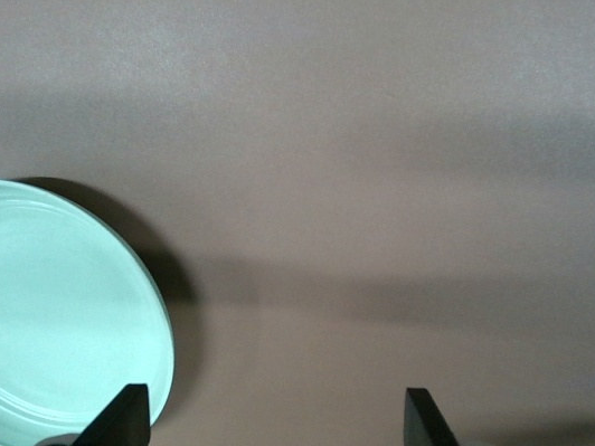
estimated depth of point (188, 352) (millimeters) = 292
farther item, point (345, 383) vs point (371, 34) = point (345, 383)
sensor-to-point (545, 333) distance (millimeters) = 259
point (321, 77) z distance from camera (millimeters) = 237
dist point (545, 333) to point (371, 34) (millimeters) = 204
